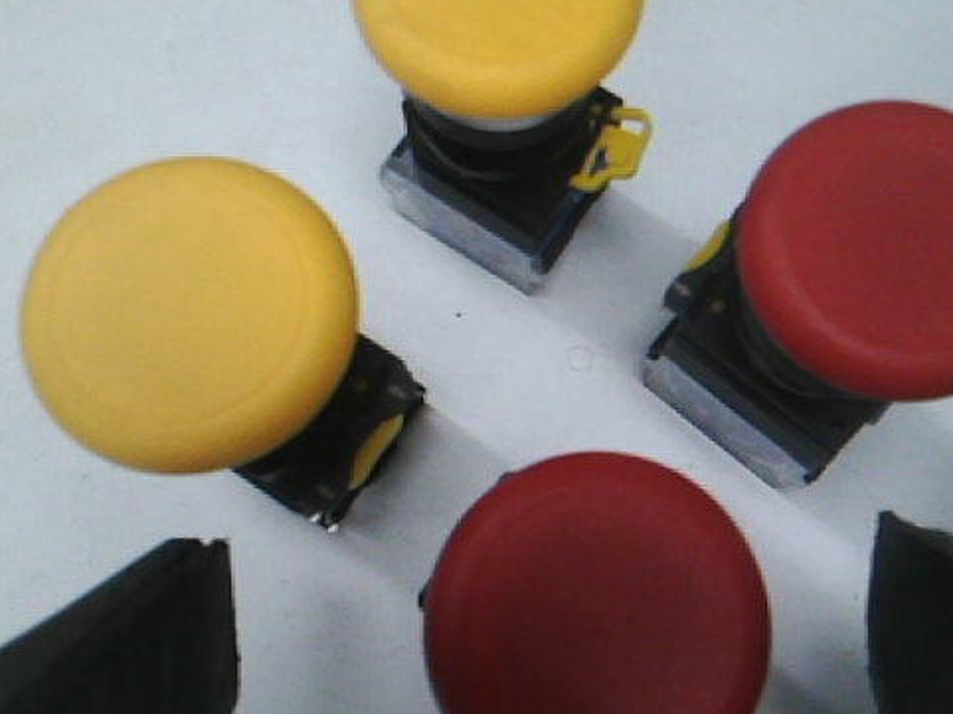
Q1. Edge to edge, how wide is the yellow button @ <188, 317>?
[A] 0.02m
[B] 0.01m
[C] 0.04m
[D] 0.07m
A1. [C]

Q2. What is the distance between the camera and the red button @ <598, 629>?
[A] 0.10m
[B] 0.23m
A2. [A]

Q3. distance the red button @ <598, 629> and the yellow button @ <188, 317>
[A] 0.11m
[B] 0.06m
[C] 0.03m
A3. [B]

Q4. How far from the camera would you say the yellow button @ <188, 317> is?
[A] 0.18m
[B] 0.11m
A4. [B]

